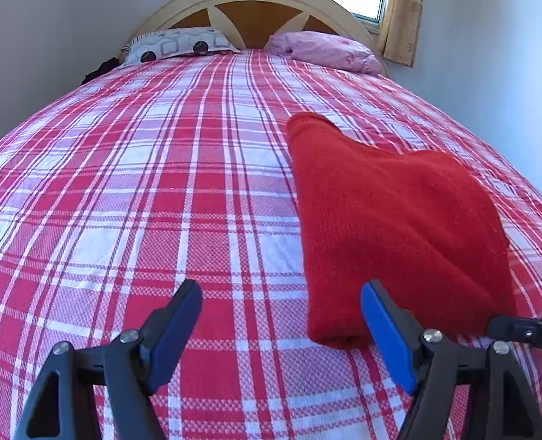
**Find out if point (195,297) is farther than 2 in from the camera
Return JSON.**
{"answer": true}

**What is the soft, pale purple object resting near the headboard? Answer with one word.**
Pillow

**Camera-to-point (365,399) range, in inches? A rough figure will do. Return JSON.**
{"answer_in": 5}

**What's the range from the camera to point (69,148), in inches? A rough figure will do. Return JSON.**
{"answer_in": 13}

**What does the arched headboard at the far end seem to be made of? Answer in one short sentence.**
It seems to be made of wood.

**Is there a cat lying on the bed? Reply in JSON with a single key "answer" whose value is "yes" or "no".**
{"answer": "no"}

